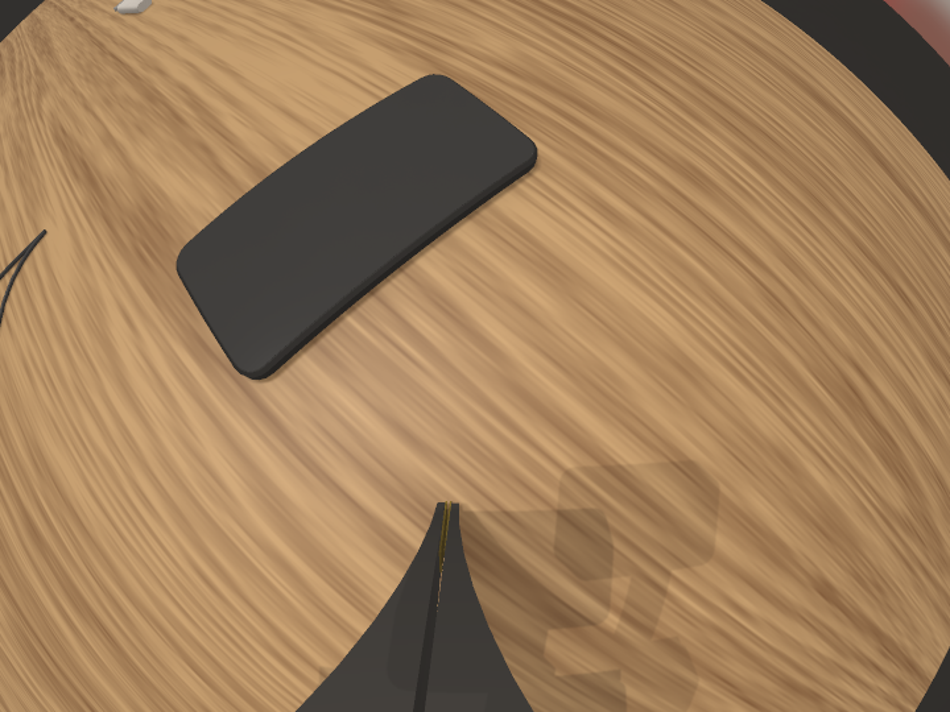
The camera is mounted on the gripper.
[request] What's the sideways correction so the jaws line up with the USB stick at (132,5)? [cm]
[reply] left: 27.9 centimetres
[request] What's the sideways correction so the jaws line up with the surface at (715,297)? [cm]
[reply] right: 11.0 centimetres
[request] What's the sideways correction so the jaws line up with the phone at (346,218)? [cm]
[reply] left: 4.2 centimetres
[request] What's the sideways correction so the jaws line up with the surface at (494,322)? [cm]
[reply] right: 1.5 centimetres
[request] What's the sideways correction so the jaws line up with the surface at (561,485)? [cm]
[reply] right: 3.9 centimetres
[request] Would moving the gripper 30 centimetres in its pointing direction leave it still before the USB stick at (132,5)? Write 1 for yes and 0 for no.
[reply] 0
